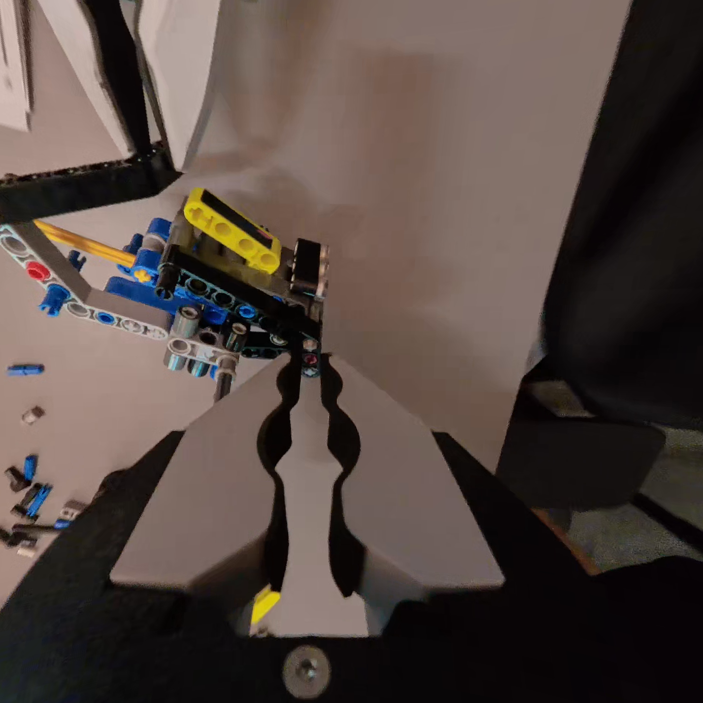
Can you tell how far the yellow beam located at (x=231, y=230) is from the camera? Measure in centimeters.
12.0 cm
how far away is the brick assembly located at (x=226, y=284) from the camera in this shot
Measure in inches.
4.5 in
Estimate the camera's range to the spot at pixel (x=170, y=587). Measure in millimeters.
56 mm
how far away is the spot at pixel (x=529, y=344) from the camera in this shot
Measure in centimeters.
28.3 cm
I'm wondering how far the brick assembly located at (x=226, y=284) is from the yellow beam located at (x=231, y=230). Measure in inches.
0.7 in
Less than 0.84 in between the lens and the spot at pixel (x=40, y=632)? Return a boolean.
false
